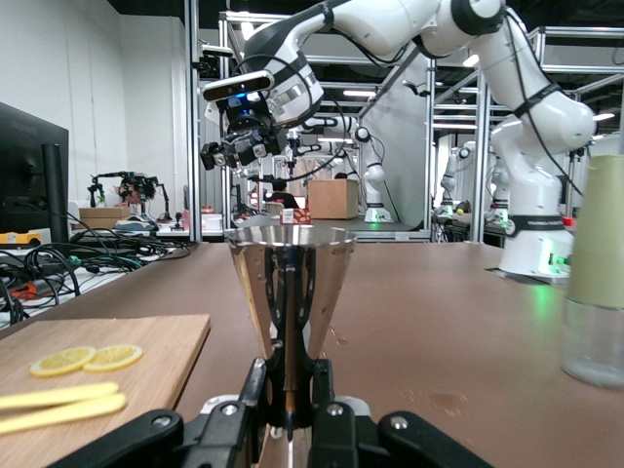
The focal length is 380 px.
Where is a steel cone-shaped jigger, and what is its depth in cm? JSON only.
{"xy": [291, 267], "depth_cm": 11.4}
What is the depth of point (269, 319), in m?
0.122
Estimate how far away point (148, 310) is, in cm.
63.6
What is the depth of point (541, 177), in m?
0.852
